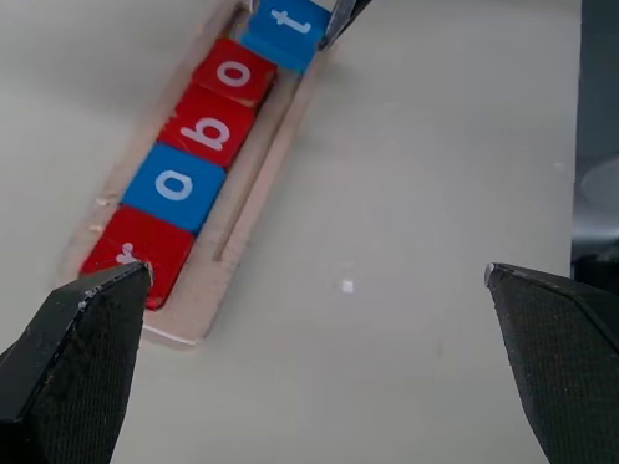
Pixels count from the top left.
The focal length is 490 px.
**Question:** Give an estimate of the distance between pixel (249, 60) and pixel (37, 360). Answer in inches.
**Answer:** 7.2 inches

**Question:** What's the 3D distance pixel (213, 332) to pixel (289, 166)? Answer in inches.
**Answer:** 3.0 inches

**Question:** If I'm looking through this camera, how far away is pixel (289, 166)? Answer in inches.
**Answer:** 8.2 inches

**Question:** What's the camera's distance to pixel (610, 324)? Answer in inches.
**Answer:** 2.7 inches

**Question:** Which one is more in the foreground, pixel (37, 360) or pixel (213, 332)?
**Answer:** Pixel (37, 360)

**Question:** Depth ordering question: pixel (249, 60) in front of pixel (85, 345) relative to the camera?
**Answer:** No

